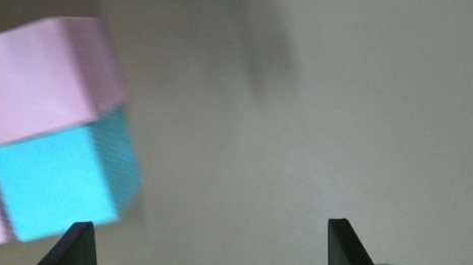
Operator: State the distance between the gripper fingertips and the light blue cube at (x=57, y=187). In m, please. Round it. Number only.
Robot: 0.10
